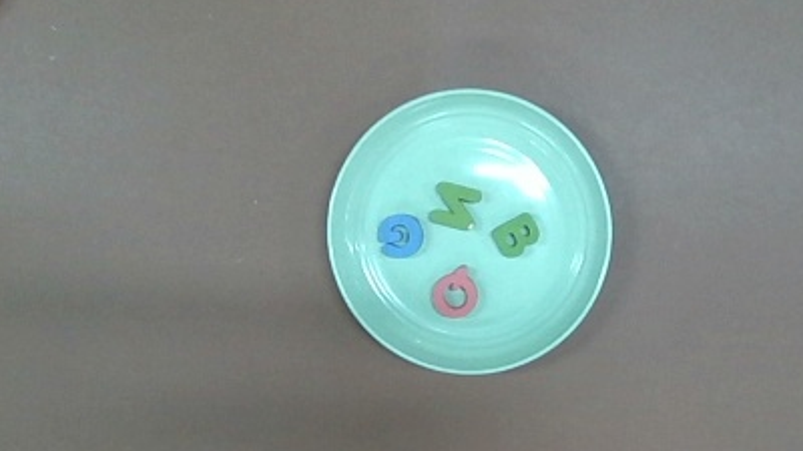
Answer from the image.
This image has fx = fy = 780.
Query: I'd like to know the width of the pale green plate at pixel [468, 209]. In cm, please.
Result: approx. 20 centimetres
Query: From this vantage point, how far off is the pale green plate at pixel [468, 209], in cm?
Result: approx. 56 centimetres
